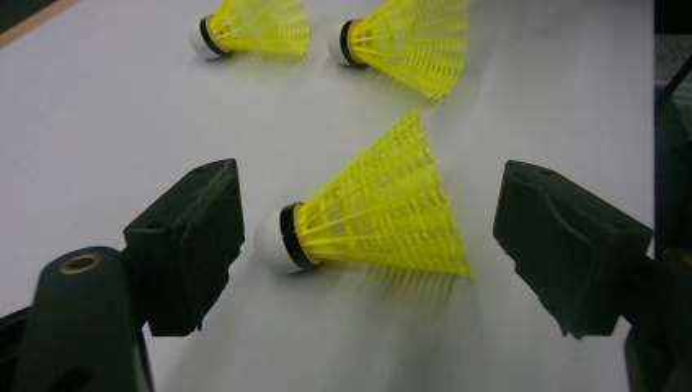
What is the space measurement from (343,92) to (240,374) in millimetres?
164

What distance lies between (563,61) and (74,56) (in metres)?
0.377

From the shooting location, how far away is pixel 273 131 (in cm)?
21.0

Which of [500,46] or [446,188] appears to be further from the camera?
[500,46]

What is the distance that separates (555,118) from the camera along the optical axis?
0.186 meters

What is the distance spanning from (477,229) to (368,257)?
0.052 meters

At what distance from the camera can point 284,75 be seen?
242mm

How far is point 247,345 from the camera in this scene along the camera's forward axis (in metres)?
0.139

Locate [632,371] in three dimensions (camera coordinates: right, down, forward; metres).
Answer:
(0.055, 0.034, 0.068)

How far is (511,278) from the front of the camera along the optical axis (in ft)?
0.459

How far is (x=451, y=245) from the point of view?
0.420 ft

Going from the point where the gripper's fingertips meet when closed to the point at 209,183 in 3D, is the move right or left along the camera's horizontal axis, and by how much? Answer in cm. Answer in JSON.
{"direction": "left", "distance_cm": 4.4}

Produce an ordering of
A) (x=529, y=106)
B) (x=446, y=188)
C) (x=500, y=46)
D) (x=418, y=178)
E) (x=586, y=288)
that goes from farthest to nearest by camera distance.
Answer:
(x=500, y=46), (x=529, y=106), (x=446, y=188), (x=418, y=178), (x=586, y=288)

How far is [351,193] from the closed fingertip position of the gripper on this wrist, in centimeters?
2.8

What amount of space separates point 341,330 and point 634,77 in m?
0.209

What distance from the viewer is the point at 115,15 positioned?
0.339 metres

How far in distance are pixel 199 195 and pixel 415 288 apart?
0.094 meters

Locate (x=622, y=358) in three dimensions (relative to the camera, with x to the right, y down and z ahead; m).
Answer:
(0.094, 0.055, 0.119)

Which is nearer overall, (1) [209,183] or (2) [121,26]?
(1) [209,183]

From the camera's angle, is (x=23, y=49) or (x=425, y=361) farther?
(x=23, y=49)

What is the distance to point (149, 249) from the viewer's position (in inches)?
2.80

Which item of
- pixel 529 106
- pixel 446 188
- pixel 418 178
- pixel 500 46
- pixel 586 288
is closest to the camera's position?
pixel 586 288

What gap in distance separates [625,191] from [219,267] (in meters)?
0.170

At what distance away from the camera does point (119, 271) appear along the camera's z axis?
0.066 metres

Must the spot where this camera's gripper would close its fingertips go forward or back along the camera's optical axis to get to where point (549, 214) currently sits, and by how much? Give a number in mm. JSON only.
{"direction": "back", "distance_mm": 29}

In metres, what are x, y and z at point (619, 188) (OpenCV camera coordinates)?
(0.122, -0.003, 0.157)

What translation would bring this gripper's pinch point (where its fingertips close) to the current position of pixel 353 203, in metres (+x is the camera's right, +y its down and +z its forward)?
(-0.007, 0.001, 0.025)
